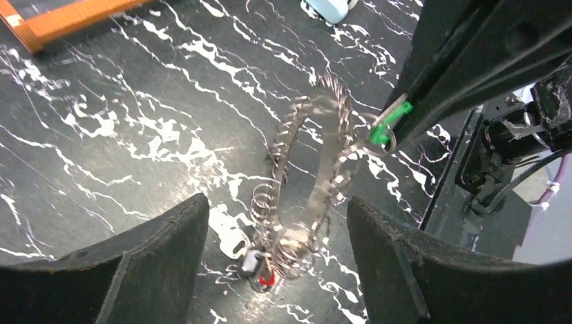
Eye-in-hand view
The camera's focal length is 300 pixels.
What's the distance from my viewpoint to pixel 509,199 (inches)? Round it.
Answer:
15 in
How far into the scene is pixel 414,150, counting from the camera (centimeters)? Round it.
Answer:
37 cm
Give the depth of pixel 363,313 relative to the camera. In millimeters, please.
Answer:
286 mm
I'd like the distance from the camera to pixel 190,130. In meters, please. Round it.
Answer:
0.29 m
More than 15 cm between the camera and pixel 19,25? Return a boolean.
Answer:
true
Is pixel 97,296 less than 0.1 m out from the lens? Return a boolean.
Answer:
true
